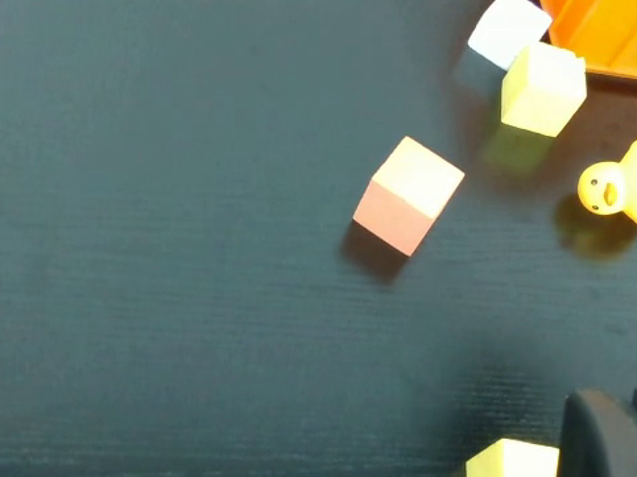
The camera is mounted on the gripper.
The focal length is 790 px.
depth from camera for the spot at pixel (61, 291)
Answer in centimetres. Digits only. -> 36.3
The spot at pixel (243, 61) — depth (centimetres)? Digits only. -> 47.3
Estimate how far from the lens the spot at pixel (482, 169) is. Answer in centimetres. Digits only. -> 46.9
